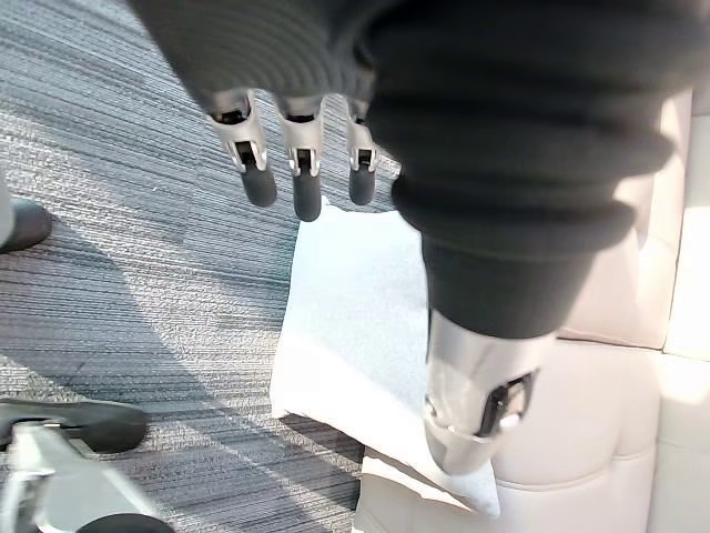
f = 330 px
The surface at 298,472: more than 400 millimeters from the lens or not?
yes

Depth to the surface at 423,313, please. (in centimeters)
It's roughly 42.8 centimeters from the lens.

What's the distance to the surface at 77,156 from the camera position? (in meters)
0.492 meters or so.

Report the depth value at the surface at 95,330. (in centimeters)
50.5 centimeters.

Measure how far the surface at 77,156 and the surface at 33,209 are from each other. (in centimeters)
Just about 9.6 centimeters.

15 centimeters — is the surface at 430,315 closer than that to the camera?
yes

